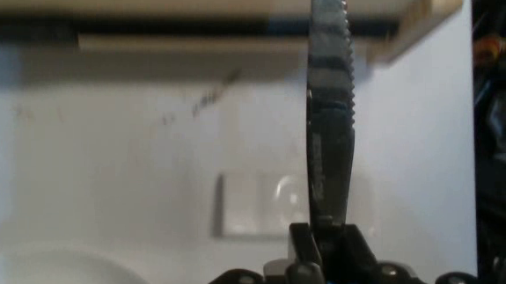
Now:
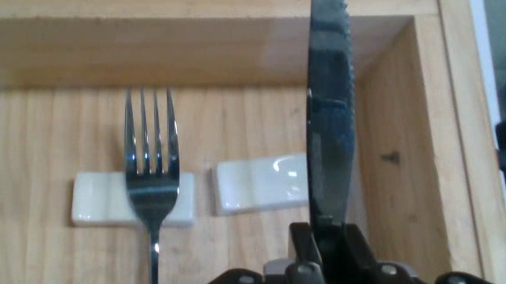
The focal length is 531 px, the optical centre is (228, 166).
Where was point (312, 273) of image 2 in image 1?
on the gripper
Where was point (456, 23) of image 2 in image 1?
out of view
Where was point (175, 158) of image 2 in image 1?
out of view
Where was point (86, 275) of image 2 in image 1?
out of view
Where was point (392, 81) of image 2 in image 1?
out of view
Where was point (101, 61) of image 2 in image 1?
out of view
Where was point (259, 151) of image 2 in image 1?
out of view
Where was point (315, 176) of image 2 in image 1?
moved
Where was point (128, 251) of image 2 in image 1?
out of view
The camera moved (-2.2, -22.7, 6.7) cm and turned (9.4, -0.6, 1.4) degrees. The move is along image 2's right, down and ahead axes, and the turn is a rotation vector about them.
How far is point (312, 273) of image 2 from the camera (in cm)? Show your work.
Same point in image 1: it moves with the camera, so can't triangulate
Depth by eye ≈ 13.8 cm
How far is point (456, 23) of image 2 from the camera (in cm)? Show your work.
Same point in image 1: out of view, so can't triangulate
Depth by eye ≈ 29.6 cm
